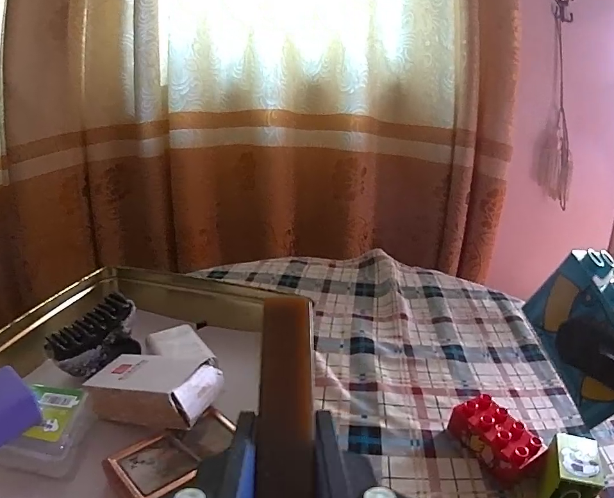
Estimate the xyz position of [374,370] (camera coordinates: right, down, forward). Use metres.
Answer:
(0.052, 0.091, 0.286)

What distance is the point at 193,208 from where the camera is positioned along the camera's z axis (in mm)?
688

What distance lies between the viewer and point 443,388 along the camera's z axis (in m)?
0.267

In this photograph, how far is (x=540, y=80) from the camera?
73.4 centimetres

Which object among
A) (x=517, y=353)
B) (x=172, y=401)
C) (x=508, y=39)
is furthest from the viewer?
(x=508, y=39)

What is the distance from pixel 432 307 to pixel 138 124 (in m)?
0.575

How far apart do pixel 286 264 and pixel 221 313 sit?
0.162 m

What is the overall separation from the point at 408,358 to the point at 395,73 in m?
0.603

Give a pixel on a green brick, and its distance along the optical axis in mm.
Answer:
(574,469), 149 mm

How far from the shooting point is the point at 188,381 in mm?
182

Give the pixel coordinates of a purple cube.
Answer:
(0, 417)

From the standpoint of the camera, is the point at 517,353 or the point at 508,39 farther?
the point at 508,39

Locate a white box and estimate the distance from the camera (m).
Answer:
(148, 389), 0.175 m

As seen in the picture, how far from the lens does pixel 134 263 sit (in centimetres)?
73.3

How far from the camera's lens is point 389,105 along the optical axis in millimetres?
713

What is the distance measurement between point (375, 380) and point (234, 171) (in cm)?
51.9

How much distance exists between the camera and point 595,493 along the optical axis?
137mm

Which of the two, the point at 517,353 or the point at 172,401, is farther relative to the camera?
the point at 517,353

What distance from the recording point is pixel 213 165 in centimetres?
68.8

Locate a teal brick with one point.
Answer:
(586, 292)

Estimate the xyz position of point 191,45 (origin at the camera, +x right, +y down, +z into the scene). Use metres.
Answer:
(-0.188, -0.362, 0.594)

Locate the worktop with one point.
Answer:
[423, 360]

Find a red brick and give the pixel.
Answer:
(497, 445)
